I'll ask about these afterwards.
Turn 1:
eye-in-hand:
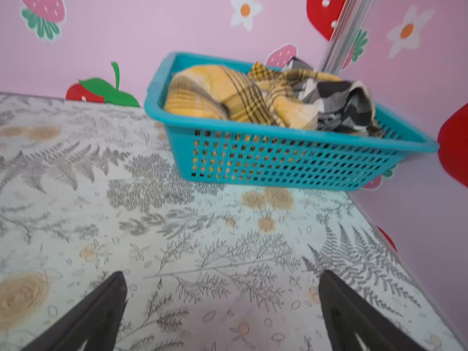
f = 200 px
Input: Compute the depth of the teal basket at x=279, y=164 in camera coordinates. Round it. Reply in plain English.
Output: Depth: 26 centimetres.
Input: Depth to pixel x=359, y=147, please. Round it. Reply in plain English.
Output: Maybe 25 centimetres.
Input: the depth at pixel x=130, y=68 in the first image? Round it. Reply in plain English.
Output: That's 40 centimetres.
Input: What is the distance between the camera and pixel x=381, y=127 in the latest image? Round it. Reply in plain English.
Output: It's about 32 centimetres away.
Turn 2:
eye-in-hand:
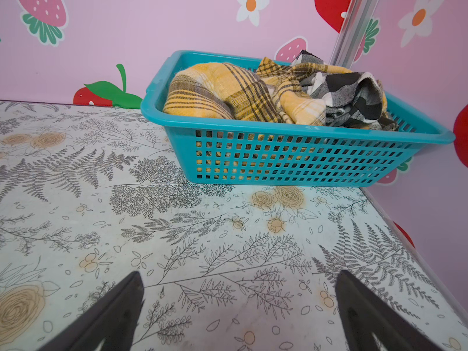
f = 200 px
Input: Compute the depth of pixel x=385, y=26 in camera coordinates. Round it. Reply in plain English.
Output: 34 centimetres, roughly.
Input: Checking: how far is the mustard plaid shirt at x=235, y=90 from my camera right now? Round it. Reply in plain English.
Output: It's roughly 25 centimetres from the lens.
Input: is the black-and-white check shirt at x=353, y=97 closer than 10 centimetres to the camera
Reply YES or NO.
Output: NO
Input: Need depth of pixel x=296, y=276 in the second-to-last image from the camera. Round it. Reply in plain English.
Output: Approximately 21 centimetres.
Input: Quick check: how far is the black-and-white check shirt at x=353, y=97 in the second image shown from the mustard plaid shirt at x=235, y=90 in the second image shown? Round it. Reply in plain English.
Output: About 14 centimetres.
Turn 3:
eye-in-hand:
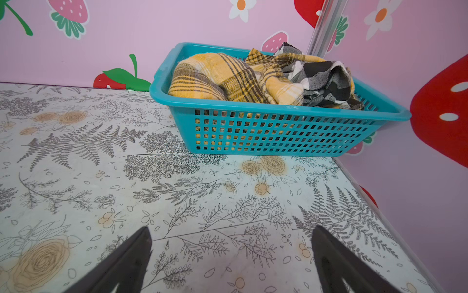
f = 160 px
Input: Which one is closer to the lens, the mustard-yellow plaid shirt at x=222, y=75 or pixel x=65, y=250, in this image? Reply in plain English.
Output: Pixel x=65, y=250 is closest.
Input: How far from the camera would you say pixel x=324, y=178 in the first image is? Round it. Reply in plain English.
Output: Somewhere near 29 centimetres.
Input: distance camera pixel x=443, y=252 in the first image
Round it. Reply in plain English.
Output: 26 centimetres from the camera.
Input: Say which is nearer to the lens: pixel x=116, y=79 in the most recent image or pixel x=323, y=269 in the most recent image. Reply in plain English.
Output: Pixel x=323, y=269 in the most recent image, by the look of it.
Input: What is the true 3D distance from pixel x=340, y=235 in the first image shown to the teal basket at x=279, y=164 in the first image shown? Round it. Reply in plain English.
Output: Straight line: 12 centimetres.
